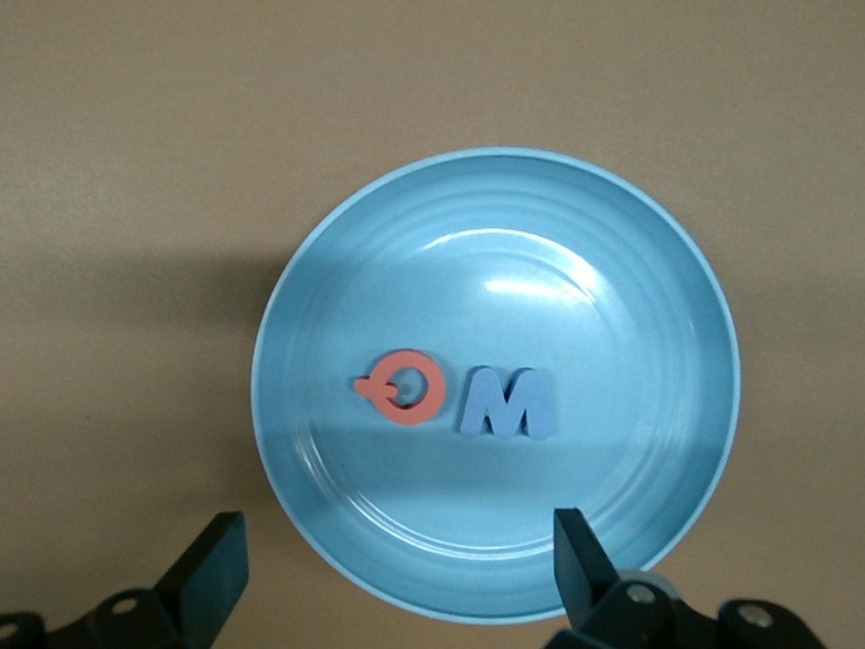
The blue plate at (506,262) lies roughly 11.6 cm from the fingertips.
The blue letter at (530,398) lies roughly 8.6 cm from the fingertips.
